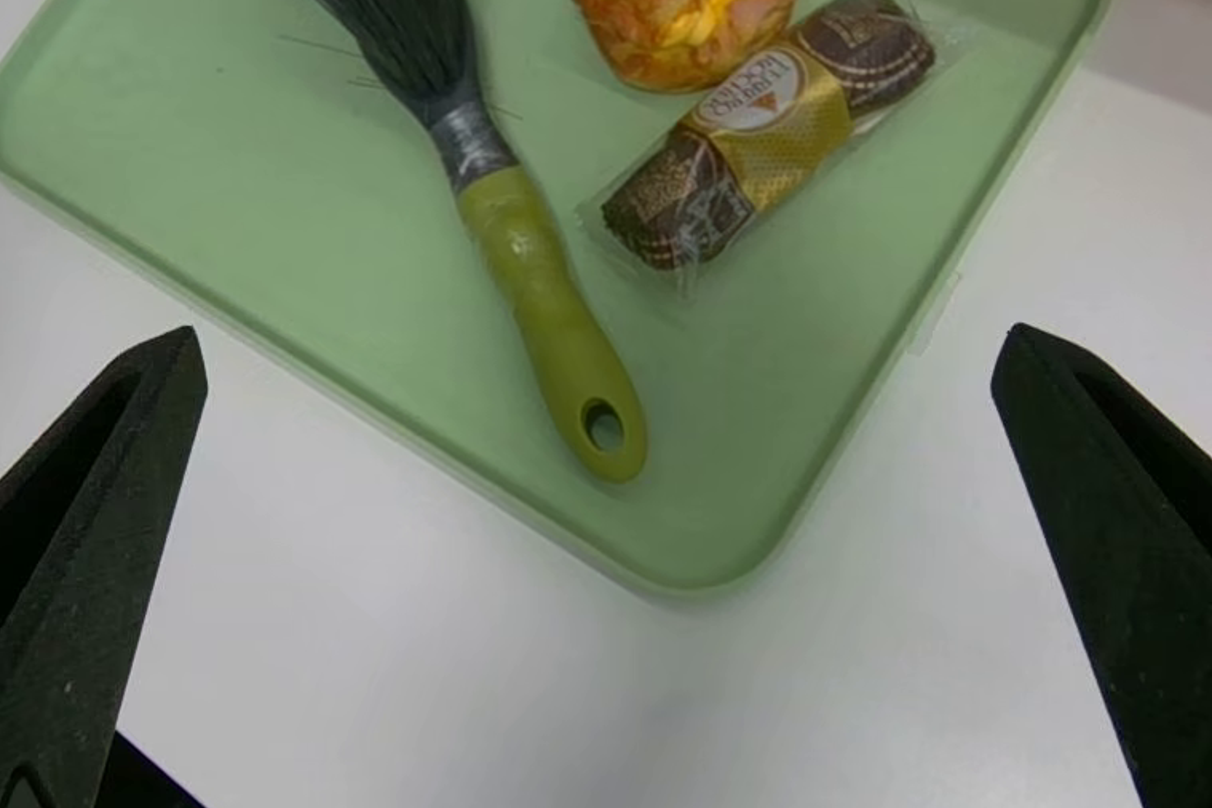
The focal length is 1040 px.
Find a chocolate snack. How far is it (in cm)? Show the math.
Pixel: (743, 152)
Opposite edges: (627, 246), (906, 12)
Size in the image = √((906 − 627)² + (246 − 12)²) = 364 px
True size ≈ 11.3 cm
Depth = focal length × true size ÷ size in the image = 1040 × 11.3 ÷ 364 = 32.3 cm
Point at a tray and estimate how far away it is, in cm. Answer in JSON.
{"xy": [197, 128], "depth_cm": 42.2}
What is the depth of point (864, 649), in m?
0.311
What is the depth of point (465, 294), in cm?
37.3
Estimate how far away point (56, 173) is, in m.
0.434
